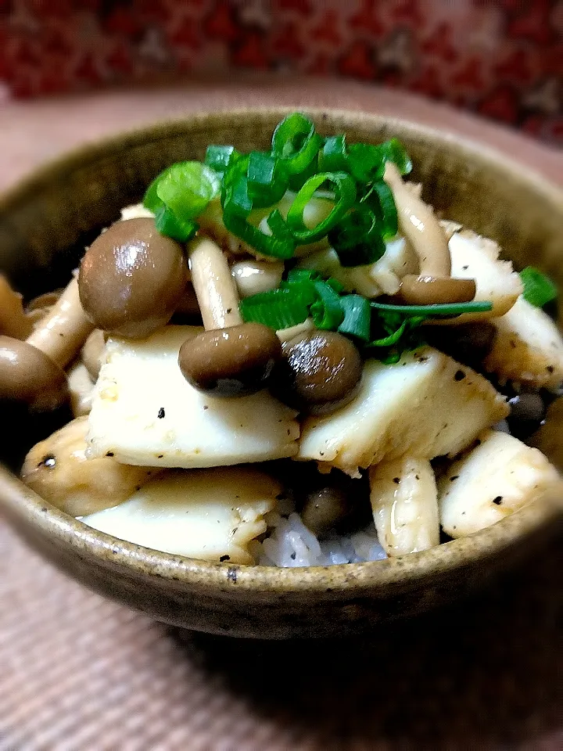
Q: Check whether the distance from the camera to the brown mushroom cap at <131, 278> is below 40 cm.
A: Yes.
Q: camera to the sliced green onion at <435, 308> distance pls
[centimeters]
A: 19.1 cm.
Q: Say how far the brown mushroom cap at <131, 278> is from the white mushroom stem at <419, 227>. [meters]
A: 0.062 m.
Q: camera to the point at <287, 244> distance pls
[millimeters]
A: 195 mm.
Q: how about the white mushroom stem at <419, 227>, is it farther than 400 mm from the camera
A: No.
